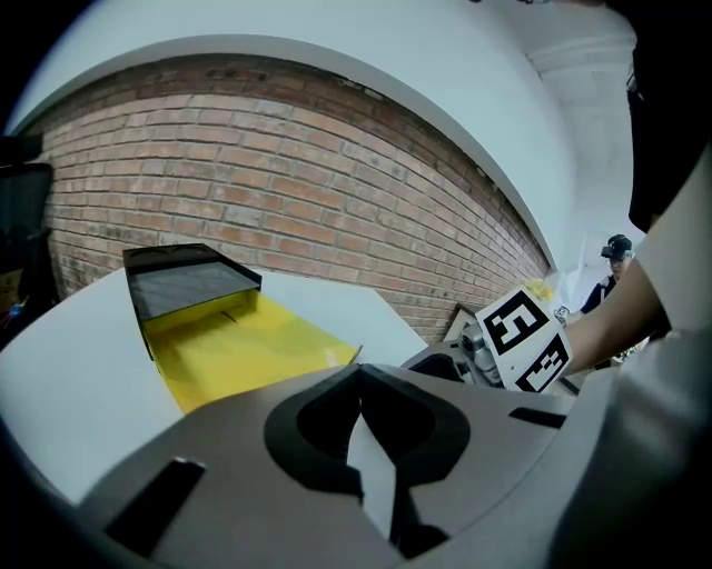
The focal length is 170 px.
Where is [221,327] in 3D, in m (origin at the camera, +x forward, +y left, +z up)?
(0.224, 0.218, -0.070)

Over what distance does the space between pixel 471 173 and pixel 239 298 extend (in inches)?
39.23

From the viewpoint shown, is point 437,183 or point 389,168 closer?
point 389,168

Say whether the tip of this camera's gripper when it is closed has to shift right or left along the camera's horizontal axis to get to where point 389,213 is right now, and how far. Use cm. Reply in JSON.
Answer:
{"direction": "right", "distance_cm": 11.1}

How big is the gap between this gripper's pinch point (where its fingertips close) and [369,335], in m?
0.27

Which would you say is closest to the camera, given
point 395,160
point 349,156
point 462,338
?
point 462,338

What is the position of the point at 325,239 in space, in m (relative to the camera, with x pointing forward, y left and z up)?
(0.546, 0.107, 0.149)

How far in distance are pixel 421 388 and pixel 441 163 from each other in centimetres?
79.9

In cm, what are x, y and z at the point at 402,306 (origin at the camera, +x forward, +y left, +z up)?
(76.6, -20.9, -10.4)

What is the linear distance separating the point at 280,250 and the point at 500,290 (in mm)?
1461

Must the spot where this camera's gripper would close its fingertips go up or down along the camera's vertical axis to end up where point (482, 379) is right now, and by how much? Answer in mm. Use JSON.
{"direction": "down", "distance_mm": 39}

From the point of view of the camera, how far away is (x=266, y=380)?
0.596 ft

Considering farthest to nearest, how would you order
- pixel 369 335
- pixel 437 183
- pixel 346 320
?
pixel 437 183
pixel 346 320
pixel 369 335

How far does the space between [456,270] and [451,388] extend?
0.89m

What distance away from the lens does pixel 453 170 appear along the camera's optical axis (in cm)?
59.0

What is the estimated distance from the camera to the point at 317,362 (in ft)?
0.77

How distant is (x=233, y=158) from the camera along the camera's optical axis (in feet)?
1.18

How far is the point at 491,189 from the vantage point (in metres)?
0.69

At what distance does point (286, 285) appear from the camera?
1.550 ft

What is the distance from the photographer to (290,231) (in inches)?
19.76

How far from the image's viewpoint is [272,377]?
0.19 meters

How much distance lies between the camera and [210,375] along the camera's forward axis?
150 millimetres

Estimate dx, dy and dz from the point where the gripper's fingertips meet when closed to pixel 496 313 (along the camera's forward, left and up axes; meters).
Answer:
(0.027, -0.129, 0.024)

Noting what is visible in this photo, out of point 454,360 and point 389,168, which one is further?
point 389,168

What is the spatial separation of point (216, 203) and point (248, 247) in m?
0.17

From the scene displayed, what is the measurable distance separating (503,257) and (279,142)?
1.37 meters

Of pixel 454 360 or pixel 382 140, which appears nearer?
pixel 454 360
